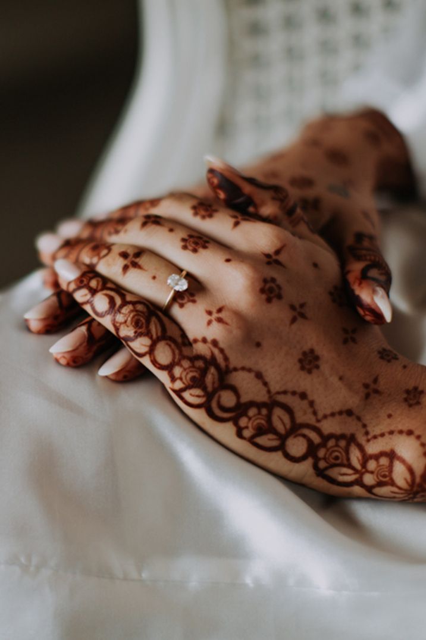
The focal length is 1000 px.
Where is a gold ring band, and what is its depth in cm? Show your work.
Pixel: (175, 286)
Edge pixels: (163, 310), (184, 269)
Apparent size = √((184 - 163)² + (310 - 269)²) = 46 px
True size ≈ 1.8 cm
Depth = focal length × true size / apparent size = 1000 × 1.8 / 46 = 39.1 cm
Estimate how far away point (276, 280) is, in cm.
39.2
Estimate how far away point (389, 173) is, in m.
0.535
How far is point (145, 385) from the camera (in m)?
0.387
